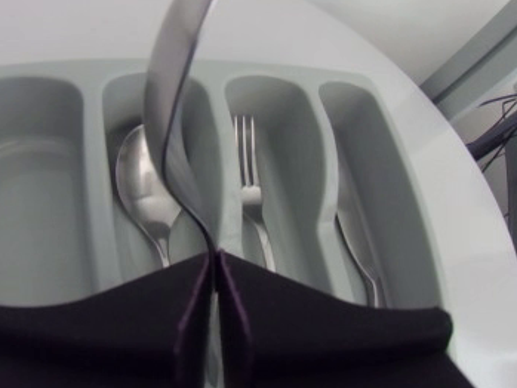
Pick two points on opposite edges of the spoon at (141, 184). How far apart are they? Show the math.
Real span ≈ 6.2 cm
Edge pixels: (122, 143), (168, 243)
Span in the image = √((168 − 122)² + (243 − 143)²) = 110 px
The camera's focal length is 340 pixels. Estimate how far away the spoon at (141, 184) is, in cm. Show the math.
Distance from the camera = focal length × real span / span in the image = 340 × 6.2 / 110 = 19.2 cm
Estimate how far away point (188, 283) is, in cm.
6.8
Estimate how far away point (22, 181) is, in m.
0.174
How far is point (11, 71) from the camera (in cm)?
14.1
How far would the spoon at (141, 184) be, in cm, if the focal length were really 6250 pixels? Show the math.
Distance from the camera = focal length × real span / span in the image = 6250 × 6.2 / 110 = 352.3 cm
